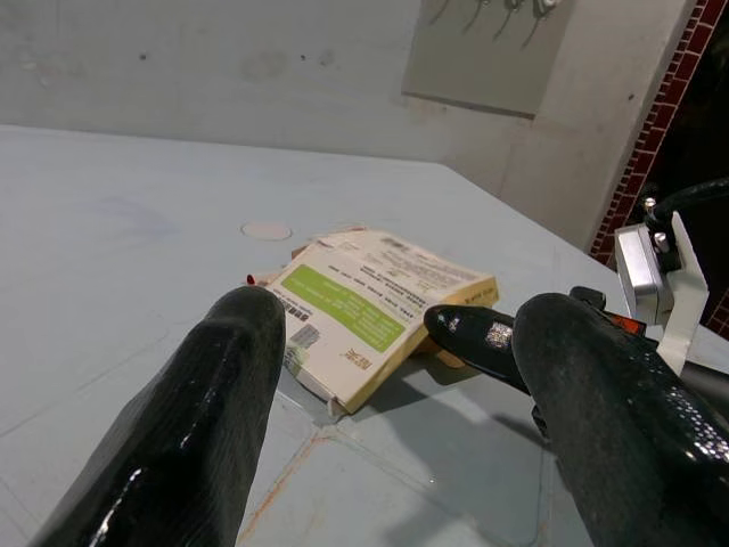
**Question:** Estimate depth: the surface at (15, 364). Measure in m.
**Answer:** 0.236

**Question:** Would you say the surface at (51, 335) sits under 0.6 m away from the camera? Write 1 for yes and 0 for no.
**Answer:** 1

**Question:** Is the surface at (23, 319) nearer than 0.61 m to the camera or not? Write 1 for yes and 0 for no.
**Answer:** 1

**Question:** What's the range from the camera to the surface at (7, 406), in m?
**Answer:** 0.211

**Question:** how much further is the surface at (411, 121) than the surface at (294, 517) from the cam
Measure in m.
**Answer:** 0.695

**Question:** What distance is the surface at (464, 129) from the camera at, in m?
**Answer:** 0.901

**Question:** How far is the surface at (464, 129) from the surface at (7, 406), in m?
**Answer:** 0.846

